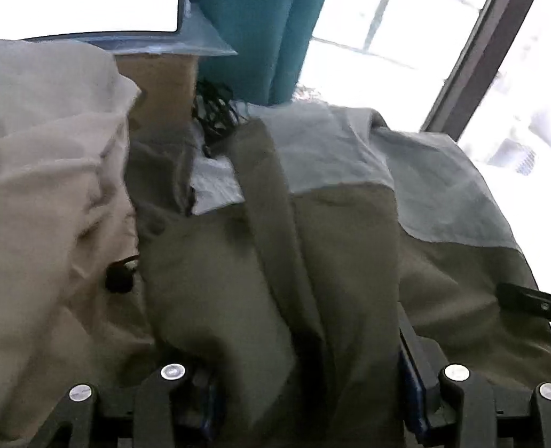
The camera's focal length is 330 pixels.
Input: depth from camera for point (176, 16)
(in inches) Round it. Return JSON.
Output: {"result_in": 11}
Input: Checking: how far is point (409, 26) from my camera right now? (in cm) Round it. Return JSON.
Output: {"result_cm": 160}
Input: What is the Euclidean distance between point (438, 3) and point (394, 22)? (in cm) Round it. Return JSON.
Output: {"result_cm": 32}
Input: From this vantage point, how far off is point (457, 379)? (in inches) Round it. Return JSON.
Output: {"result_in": 3}
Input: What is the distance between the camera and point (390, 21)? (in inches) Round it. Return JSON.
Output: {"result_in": 62}
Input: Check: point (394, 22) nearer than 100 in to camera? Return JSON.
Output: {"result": true}
